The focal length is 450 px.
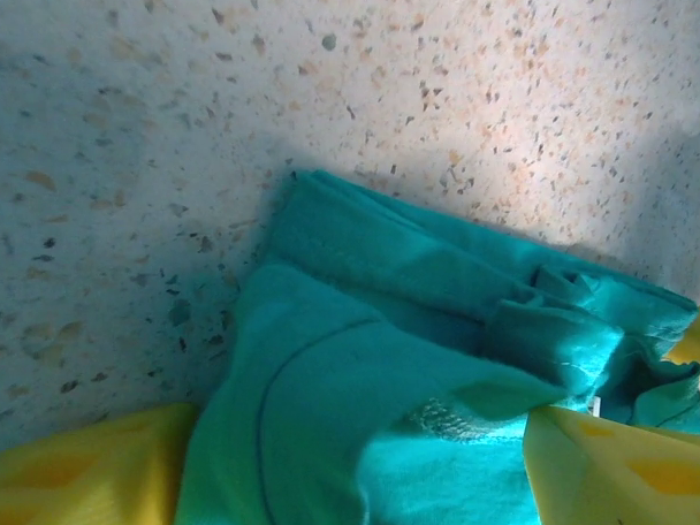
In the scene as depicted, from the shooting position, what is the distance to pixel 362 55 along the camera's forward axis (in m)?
0.096

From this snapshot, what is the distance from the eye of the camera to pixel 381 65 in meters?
0.100

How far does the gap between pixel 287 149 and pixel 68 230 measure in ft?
0.139

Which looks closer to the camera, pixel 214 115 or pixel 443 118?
pixel 214 115

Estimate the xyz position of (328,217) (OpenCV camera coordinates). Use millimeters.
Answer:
(-4, -10, 94)

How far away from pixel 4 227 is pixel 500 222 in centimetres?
11.7

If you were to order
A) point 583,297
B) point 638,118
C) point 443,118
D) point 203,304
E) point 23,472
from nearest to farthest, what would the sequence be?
point 23,472 → point 203,304 → point 443,118 → point 583,297 → point 638,118

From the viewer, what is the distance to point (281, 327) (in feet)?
0.264

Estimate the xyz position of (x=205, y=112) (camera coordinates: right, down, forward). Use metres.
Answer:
(-0.026, -0.028, 0.082)

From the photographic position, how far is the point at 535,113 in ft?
0.428

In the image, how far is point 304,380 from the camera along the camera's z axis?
0.239 feet

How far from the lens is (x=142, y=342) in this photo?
85 mm

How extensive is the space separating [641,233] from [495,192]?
95 millimetres

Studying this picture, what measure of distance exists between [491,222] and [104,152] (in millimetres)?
99

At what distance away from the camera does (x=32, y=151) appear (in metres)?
0.070

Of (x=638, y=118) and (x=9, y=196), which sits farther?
(x=638, y=118)

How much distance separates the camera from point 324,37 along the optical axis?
0.091 metres

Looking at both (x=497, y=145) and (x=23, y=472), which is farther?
(x=497, y=145)

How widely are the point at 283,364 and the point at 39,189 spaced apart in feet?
0.158

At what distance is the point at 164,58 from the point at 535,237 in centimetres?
11.7

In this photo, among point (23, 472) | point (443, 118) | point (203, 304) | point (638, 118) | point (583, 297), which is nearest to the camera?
point (23, 472)

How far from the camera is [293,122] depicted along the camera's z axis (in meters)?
0.092

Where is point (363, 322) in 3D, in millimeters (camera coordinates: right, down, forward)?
(2, 11, 82)
